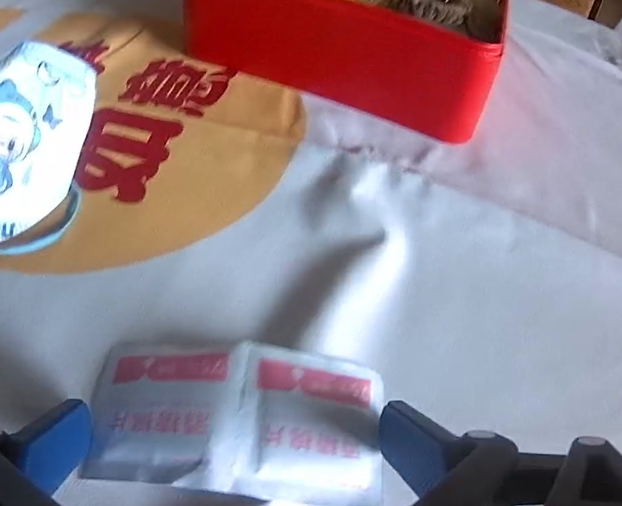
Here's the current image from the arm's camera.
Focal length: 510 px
Prompt: Distance of the red box seen at [338, 35] relative to pixel [554, 164]?
Response: 15cm

Prompt: Could you estimate how far the red box seen at [338, 35] is from the camera?
Response: 25cm

Prompt: Tell me which of pixel [506, 168] and pixel [311, 240] is more distant from the lens.
Response: Pixel [506, 168]

Prompt: distance from camera to pixel [287, 388]?
Response: 15cm

Prompt: Now find how far pixel [506, 168] is from pixel [340, 344].
Response: 15cm

Prompt: How far away does pixel [429, 467] sit from the point where this was shot?
Response: 10cm

Prompt: Along the viewing direction, how far away is pixel [52, 2]?
Response: 34cm

Prompt: What's the spatial distance between pixel [52, 2] and pixel [287, 388]?
Response: 36cm

